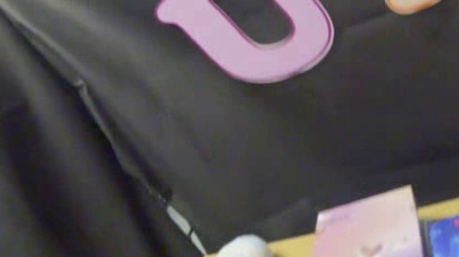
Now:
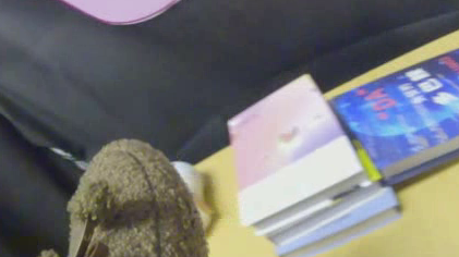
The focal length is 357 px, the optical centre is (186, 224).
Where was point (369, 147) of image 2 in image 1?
out of view
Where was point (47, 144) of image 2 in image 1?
[138, 176]
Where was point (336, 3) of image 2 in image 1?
[458, 115]
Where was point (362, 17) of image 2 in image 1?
out of view
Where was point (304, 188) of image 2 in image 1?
out of view
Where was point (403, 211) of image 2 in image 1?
out of view
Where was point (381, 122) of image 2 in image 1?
out of view
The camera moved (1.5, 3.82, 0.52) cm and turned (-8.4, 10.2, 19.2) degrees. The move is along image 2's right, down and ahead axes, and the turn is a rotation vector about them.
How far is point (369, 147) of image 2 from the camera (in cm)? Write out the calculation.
In image 1: out of view, so can't triangulate
Estimated depth ≈ 36.0 cm
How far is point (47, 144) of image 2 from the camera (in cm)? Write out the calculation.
In image 1: (138, 176)
Lens distortion: too large to triangulate
Estimated depth ≈ 82.6 cm
